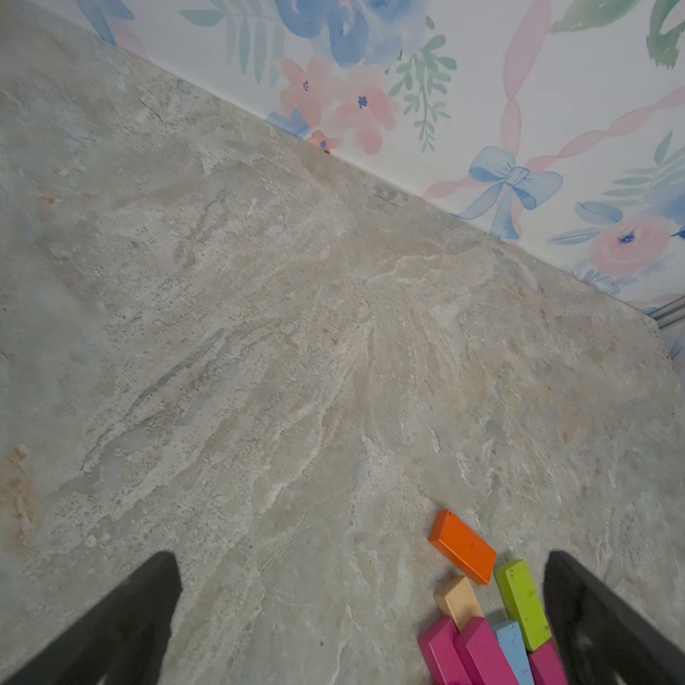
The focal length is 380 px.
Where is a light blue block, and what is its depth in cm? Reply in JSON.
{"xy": [510, 636], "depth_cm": 32.7}
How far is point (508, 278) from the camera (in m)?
0.575
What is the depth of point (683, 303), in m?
0.778
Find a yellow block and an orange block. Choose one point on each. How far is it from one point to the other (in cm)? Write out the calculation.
Yellow block: at (456, 600), depth ≈ 31.4 cm
Orange block: at (452, 538), depth ≈ 33.5 cm
Offset in the image plane ≈ 3.8 cm
Depth offset = 33.5 - 31.4 = 2.1 cm
Distance = sqrt(offset in the image plane^2 + depth offset^2) = sqrt(3.8^2 + 2.1^2) = 4.3 cm
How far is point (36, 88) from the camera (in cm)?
33.0
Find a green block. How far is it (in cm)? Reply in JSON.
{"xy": [514, 576], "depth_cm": 35.1}
